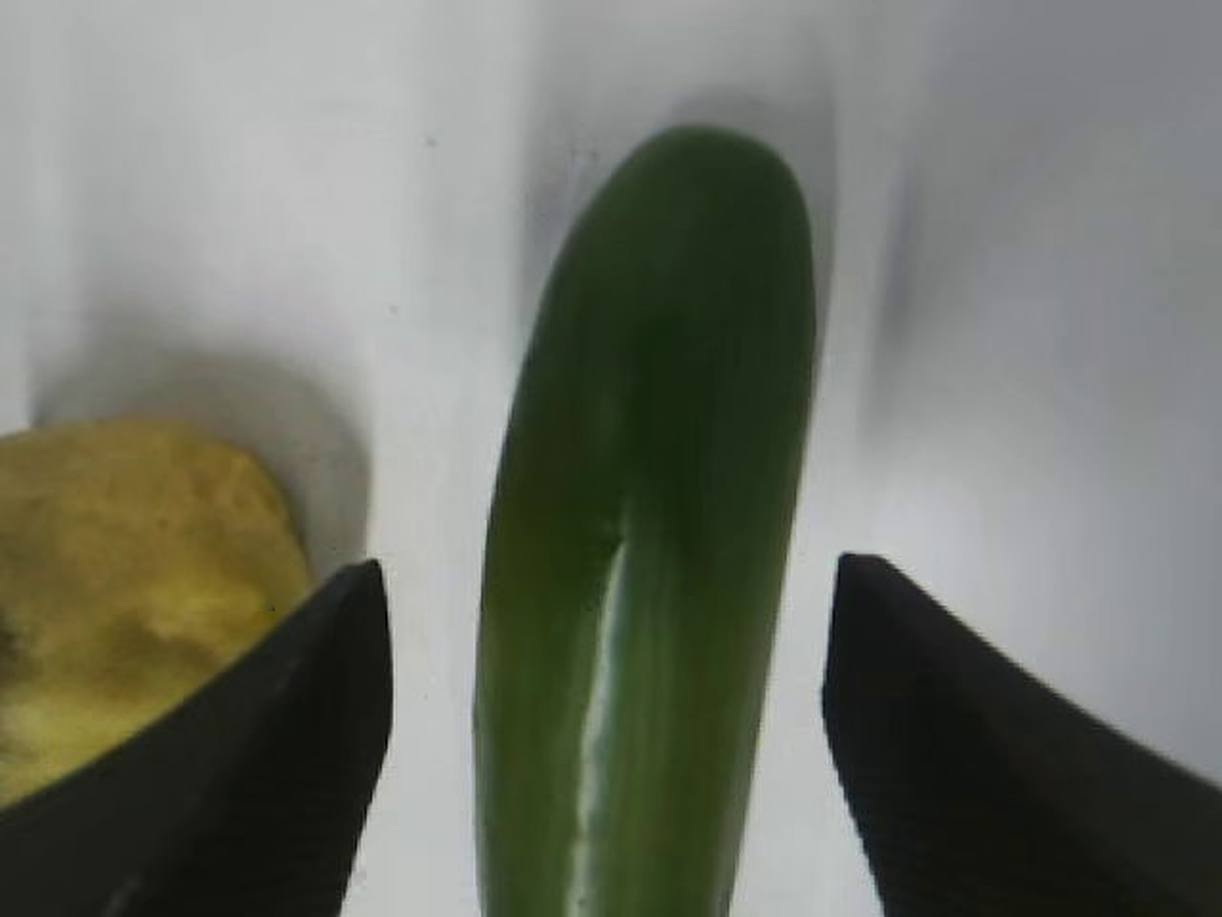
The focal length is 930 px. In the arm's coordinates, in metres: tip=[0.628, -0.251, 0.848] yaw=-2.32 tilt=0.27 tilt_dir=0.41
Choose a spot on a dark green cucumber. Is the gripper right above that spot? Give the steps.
Dark green cucumber: pixel (652, 459)
Going straight down, the gripper lands at: (614, 601)
Gap right in the image ≈ 0.004 m
Gap up in the image ≈ 0.019 m
Image right, in the arm's axes = (cos(yaw), sin(yaw)) = (cos(-2.32), sin(-2.32)) = (-0.681, -0.732)
Image up, in the arm's axes = (-sin(yaw), cos(yaw)) = (0.732, -0.681)
Move = gap right × image right + gap up × image up = 0.004 × (-0.681, -0.732) + 0.019 × (0.732, -0.681) = (0.011, -0.016) m
New position = tip + move = (0.628, -0.251) + (0.011, -0.016) = (0.639, -0.267) m
Length of the move = √(0.011² + (-0.016)²) = 0.019 m
Lined up (within 0.02 m)? 0.019 < 0.02, so yes
